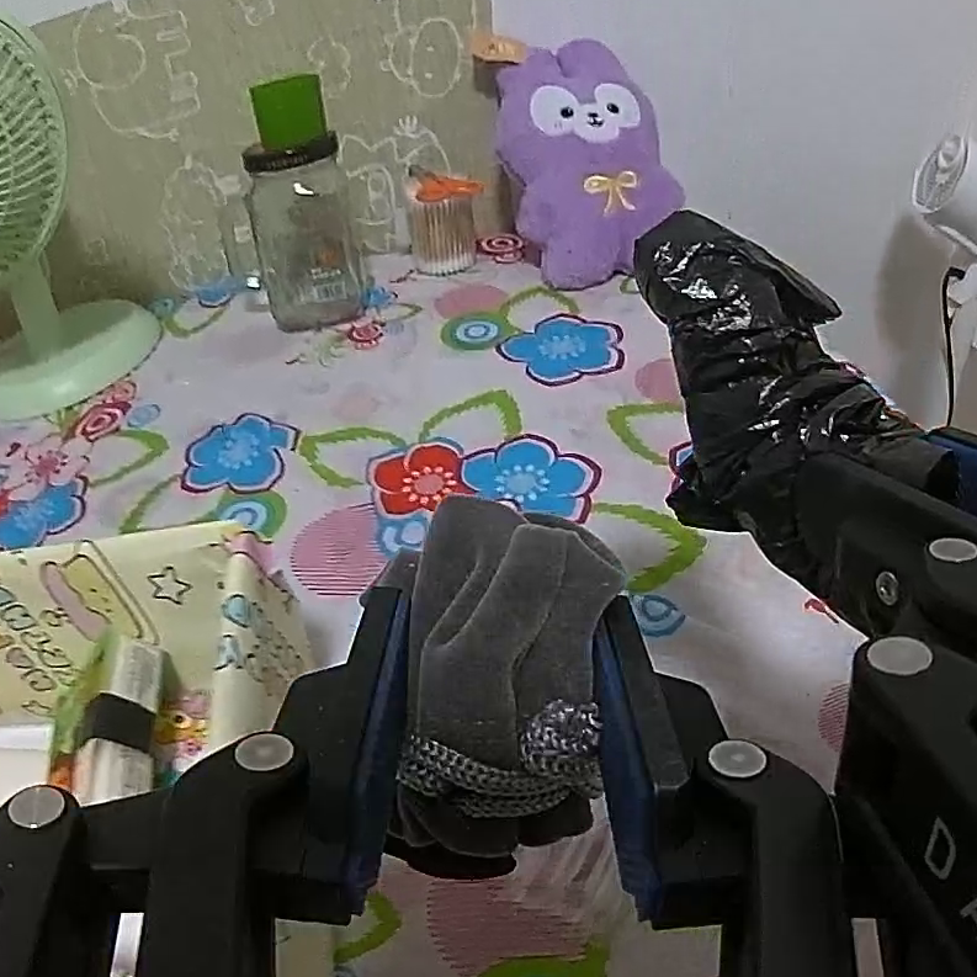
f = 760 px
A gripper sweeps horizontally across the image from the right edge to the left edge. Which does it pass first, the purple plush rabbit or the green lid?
The purple plush rabbit.
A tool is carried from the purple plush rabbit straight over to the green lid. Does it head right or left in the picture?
Left.
